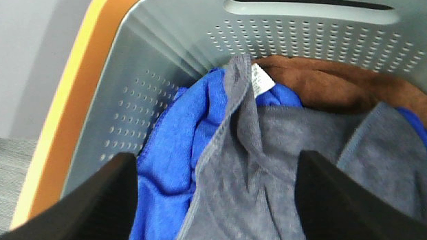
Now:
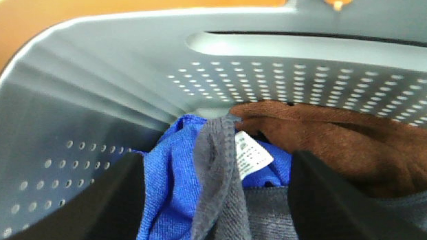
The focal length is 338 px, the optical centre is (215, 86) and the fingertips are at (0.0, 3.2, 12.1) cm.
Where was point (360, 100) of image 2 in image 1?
[335, 50]
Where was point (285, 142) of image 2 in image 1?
[285, 82]
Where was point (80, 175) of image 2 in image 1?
[150, 95]
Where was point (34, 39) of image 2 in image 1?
[140, 0]
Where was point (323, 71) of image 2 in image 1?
[307, 26]
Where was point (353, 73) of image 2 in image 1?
[325, 26]
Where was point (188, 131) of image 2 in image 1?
[219, 72]
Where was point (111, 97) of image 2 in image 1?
[171, 47]
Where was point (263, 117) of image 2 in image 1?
[270, 66]
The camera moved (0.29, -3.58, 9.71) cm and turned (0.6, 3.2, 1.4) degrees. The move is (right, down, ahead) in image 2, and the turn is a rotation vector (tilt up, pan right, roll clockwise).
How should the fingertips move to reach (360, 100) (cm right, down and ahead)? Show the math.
Same point in image 1: (335, 50)
Lens distortion: small
Corrected for the turn = (335, 50) rotated by (-0.6, -3.2, -1.4) degrees = (313, 52)
Shift in y = 52 − 100 = -48 px
Pixels from centre = 52 − 86 = -34 px
Depth = (focal length × move down − pixels from centre × move ahead) ÷ shift = (338 × (-3.58) − (-34) × 9.71) ÷ (-48) = (-1210.04 − (-330.14)) ÷ (-48) = -879.9 ÷ (-48) = 18.3 cm
Right of the camera = (x − centre x) × depth ÷ focal length = (360 − 215) × 18.3 ÷ 338 = 7.9 cm
Down from the camera = (y − centre y) × depth ÷ focal length = (100 − 86) × 18.3 ÷ 338 = 0.8 cm
From the fingertips = (right, down, depth) − fingertips = (7.9, 0.8, 18.3) − (0.0, 3.2, 12.1) = (7.9, -2.4, 6.2) cm
Between the fingers? no
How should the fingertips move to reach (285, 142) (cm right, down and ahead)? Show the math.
Same point in image 1: (285, 82)
Lens distortion: small
Corrected for the turn = (285, 82) rotated by (-0.6, -3.2, -1.4) degrees = (265, 84)
Shift in y = 84 − 142 = -58 px
Pixels from centre = 84 − 86 = -2 px
Depth = (focal length × move down − pixels from centre × move ahead) ÷ shift = (338 × (-3.58) − (-2) × 9.71) ÷ (-58) = (-1210.04 − (-19.42)) ÷ (-58) = -1190.62 ÷ (-58) = 20.5 cm
Right of the camera = (x − centre x) × depth ÷ focal length = (285 − 215) × 20.5 ÷ 338 = 4.2 cm
Down from the camera = (y − centre y) × depth ÷ focal length = (142 − 86) × 20.5 ÷ 338 = 3.4 cm
From the fingertips = (right, down, depth) − fingertips = (4.2, 3.4, 20.5) − (0.0, 3.2, 12.1) = (4.2, 0.2, 8.4) cm
Between the fingers? no
